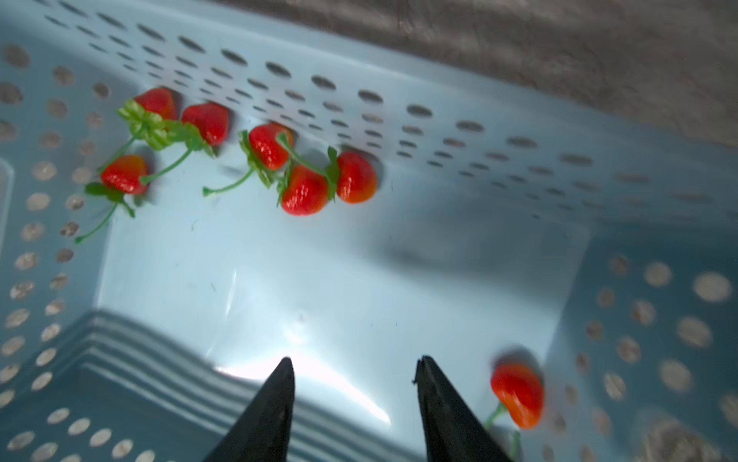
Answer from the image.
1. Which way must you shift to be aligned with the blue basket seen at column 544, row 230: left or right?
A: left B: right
B
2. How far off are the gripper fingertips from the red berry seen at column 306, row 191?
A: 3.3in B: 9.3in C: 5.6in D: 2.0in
A
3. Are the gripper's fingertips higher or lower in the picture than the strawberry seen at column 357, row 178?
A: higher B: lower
B
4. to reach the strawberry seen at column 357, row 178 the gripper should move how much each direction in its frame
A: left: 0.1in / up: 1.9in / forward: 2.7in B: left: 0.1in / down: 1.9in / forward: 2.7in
A
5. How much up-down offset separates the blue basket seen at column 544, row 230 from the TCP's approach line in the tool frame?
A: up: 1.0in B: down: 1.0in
A
